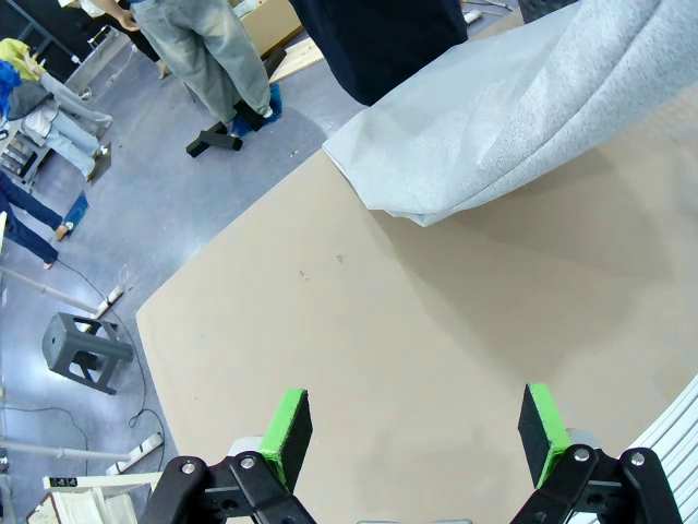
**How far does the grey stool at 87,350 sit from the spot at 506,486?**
196 centimetres

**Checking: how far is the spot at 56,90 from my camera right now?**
244 centimetres

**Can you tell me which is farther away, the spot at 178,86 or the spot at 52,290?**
the spot at 178,86

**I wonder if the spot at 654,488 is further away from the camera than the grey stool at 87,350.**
no

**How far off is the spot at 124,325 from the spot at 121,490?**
96 centimetres

